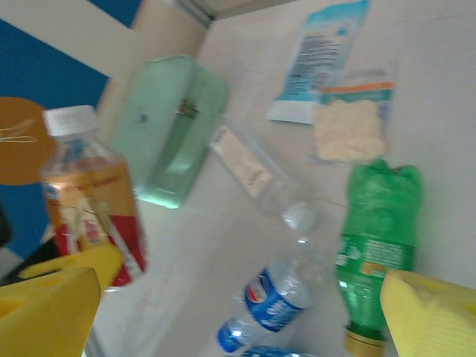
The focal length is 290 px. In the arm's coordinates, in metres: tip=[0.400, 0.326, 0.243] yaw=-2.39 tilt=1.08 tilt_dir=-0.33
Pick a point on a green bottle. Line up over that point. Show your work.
Green bottle: pixel (379, 237)
Going straight down, the gripper lands at: (414, 301)
Offset right in the picture: about -0.001 m
Offset up in the picture: about 0.045 m
Picture right, in the arm's axes = (cos(yaw), sin(yaw)) = (cos(-2.39), sin(-2.39)) = (-0.731, -0.683)
Picture up, in the arm's axes = (-sin(yaw), cos(yaw)) = (0.683, -0.731)
Move = offset right * picture right + offset up * picture up = -0.001 * (-0.731, -0.683) + 0.045 * (0.683, -0.731) = (0.031, -0.032) m
Goal = tip + move = (0.400, 0.326) + (0.031, -0.032) = (0.431, 0.294) m
Distance to move = sqrt(0.031^2 + (-0.032)^2) = 0.045 m
Lined up to begin with (within 0.02 m)? 0.045 >= 0.02, so no
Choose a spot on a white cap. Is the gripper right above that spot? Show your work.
White cap: pixel (78, 119)
Going straight down, the gripper lands at: (414, 301)
Offset right in the picture: about -0.117 m
Offset up in the picture: about 0.105 m
Picture right, in the arm's axes = (cos(yaw), sin(yaw)) = (cos(-2.39), sin(-2.39)) = (-0.731, -0.683)
Picture up, in the arm's axes = (-sin(yaw), cos(yaw)) = (0.683, -0.731)
Move = offset right * picture right + offset up * picture up = -0.117 * (-0.731, -0.683) + 0.105 * (0.683, -0.731) = (0.157, 0.003) m
Goal = tip + move = (0.400, 0.326) + (0.157, 0.003) = (0.557, 0.329) m
Distance to move = sqrt(0.157^2 + 0.003^2) = 0.157 m
Lined up (within 0.02 m)? 0.157 >= 0.02, so no
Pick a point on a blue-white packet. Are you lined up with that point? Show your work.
Blue-white packet: pixel (331, 29)
Going straight down, the gripper lands at: (414, 301)
Offset right in the picture: about -0.021 m
Offset up in the picture: about 0.333 m
Picture right, in the arm's axes = (cos(yaw), sin(yaw)) = (cos(-2.39), sin(-2.39)) = (-0.731, -0.683)
Picture up, in the arm's axes = (-sin(yaw), cos(yaw)) = (0.683, -0.731)
Move = offset right * picture right + offset up * picture up = -0.021 * (-0.731, -0.683) + 0.333 * (0.683, -0.731) = (0.243, -0.229) m
Goal = tip + move = (0.400, 0.326) + (0.243, -0.229) = (0.643, 0.097) m
Distance to move = sqrt(0.243^2 + (-0.229)^2) = 0.334 m
Lined up (within 0.02 m)? 0.334 >= 0.02, so no
